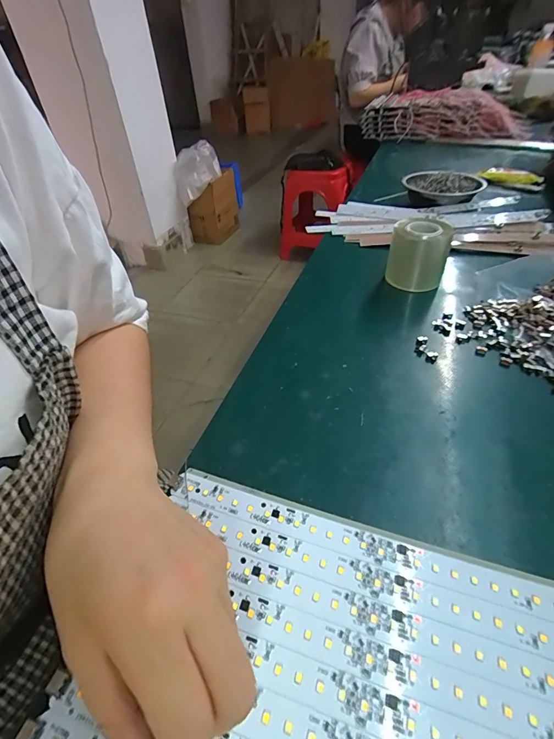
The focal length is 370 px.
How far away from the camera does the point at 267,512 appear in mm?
229

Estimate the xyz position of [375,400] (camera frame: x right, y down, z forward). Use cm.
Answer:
(8.2, 2.6, 30.8)

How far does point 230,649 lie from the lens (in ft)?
0.460

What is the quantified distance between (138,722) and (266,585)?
77mm

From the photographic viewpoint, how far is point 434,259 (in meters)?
0.404

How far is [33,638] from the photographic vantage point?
8.49 inches

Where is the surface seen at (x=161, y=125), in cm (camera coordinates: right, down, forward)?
(-54.3, -114.7, 172.8)

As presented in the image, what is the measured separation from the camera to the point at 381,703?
16.5cm

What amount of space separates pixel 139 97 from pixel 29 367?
2.009m

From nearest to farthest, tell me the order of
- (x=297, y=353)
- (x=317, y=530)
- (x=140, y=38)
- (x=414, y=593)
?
(x=414, y=593) < (x=317, y=530) < (x=297, y=353) < (x=140, y=38)

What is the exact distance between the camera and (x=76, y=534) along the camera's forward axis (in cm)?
15.9

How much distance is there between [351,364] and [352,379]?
0.060 ft

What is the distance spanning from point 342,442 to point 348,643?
0.412ft

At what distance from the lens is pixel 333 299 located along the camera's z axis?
430 millimetres

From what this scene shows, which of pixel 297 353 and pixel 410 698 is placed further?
pixel 297 353

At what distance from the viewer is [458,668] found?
0.570 feet

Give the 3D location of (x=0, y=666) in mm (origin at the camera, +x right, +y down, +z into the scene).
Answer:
(-153, 164, 204)

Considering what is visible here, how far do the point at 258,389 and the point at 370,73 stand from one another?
1637 mm

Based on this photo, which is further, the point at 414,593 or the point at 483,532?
the point at 483,532

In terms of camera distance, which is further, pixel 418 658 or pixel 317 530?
pixel 317 530

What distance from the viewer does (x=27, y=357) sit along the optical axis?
17.2cm

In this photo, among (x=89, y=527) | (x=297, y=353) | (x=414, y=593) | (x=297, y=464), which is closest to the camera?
(x=89, y=527)

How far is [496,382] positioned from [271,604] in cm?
25.6
